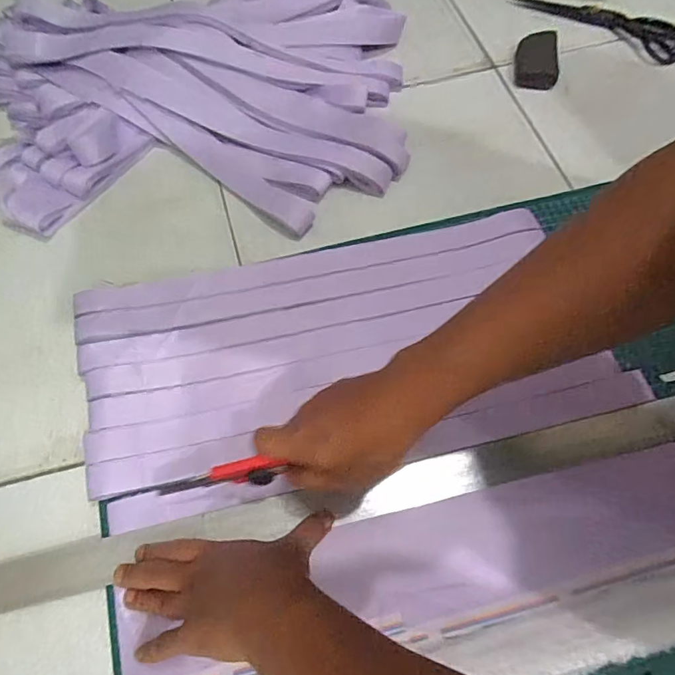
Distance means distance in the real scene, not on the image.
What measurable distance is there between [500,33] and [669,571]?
680mm

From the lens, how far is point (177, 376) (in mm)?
448

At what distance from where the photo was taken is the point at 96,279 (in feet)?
1.665

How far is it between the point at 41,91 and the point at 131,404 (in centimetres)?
43.8

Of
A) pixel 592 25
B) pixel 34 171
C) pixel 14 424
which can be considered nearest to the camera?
pixel 14 424

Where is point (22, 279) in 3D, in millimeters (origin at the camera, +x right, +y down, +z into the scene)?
(-348, -62, 498)

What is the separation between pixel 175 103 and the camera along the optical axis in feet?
1.901

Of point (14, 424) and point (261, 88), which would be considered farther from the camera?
point (261, 88)

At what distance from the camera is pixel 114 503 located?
1.305 ft

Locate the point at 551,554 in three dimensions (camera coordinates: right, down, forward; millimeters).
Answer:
(174, 180, 400)

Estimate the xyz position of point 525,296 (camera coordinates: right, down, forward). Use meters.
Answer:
(0.119, -0.024, 0.322)

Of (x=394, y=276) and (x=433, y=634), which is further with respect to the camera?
(x=394, y=276)

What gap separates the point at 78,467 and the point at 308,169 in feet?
1.338

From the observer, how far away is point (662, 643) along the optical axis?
36.3 cm

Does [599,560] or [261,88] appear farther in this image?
[261,88]

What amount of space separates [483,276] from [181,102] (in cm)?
41.0

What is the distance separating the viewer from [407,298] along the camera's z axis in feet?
1.666

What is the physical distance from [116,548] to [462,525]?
11.69 inches

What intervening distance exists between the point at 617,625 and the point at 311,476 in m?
0.262

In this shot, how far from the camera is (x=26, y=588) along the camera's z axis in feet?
1.189

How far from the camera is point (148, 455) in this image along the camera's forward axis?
1.350 feet

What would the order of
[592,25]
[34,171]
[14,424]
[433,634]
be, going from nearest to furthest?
[433,634]
[14,424]
[34,171]
[592,25]

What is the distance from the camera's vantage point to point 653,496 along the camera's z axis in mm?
429
